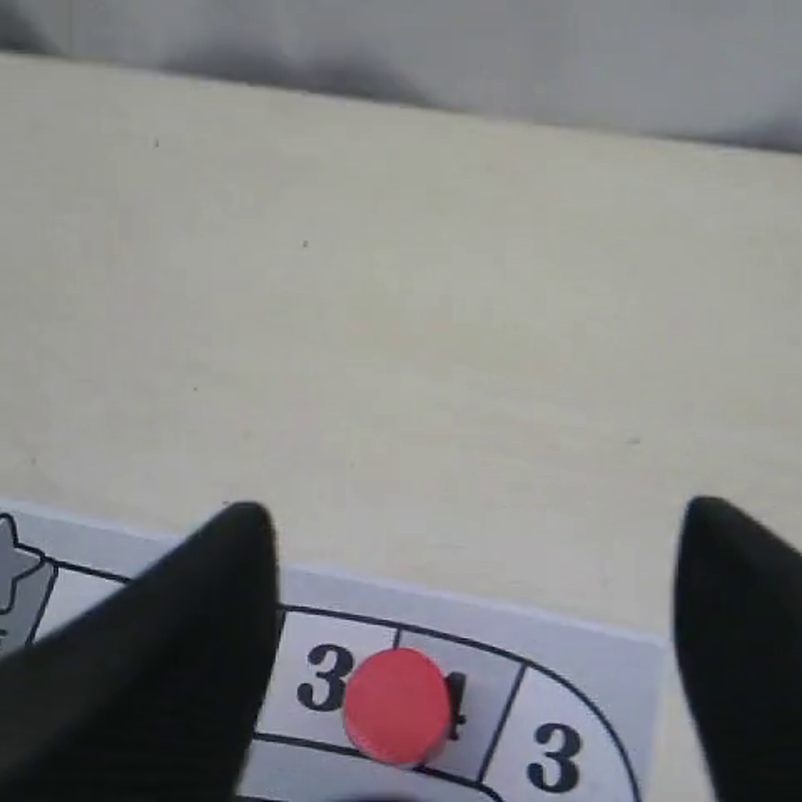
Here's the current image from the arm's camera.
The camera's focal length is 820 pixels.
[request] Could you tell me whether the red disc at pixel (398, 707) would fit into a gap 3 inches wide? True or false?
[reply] True.
